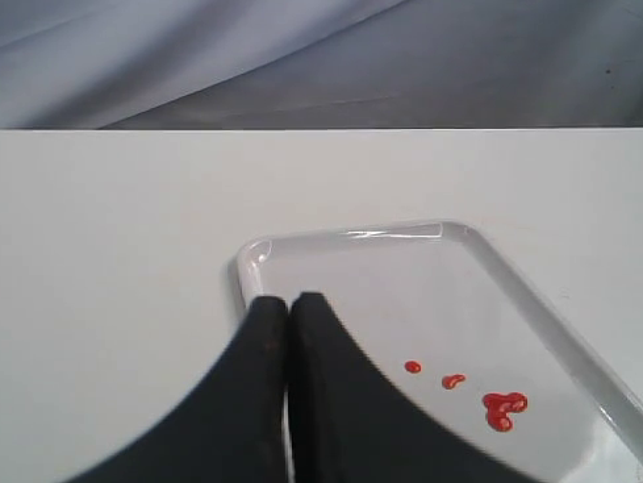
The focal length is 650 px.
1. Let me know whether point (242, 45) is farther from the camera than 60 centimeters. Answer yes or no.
yes
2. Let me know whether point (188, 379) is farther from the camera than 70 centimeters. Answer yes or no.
no
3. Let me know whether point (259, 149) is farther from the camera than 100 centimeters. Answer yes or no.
no
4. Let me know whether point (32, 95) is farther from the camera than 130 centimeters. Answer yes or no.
no
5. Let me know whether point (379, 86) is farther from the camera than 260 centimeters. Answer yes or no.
no
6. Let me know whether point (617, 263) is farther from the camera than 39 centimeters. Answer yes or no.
yes
